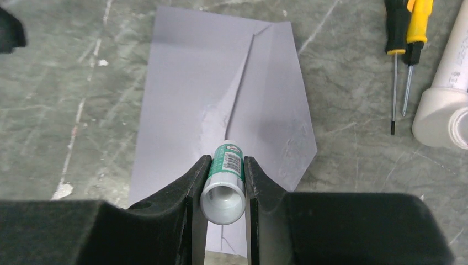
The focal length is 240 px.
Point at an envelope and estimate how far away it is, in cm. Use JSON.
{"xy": [224, 91], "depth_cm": 22.5}
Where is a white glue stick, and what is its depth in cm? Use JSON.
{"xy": [223, 193], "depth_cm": 11.3}
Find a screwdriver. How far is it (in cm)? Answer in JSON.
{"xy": [395, 17], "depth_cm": 21.4}
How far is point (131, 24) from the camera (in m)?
0.224
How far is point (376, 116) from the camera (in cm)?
23.1
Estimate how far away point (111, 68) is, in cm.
22.4
